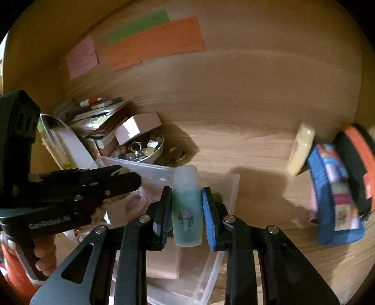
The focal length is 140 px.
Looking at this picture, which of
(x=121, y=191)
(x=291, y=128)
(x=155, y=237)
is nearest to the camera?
(x=155, y=237)

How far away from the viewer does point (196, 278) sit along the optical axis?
0.136 m

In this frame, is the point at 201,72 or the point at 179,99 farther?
the point at 179,99

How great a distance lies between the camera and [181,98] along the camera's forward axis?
257mm

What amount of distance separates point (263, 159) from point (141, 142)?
0.826 ft

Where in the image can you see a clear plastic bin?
(208, 264)

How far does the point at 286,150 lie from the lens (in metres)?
0.246

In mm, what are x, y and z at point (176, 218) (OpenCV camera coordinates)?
(-7, 49, 104)

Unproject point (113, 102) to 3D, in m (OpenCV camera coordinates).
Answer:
(-0.160, -0.119, 0.281)

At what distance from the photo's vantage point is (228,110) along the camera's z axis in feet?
0.799

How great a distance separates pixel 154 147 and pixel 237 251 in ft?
0.786

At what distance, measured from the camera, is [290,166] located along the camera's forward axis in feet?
0.740

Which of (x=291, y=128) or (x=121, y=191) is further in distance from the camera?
(x=291, y=128)

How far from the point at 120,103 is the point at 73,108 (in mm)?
227

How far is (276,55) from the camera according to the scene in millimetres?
146

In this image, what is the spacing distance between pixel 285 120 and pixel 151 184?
0.879 ft

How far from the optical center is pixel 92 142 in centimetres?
25.3

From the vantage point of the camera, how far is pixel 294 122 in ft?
0.671
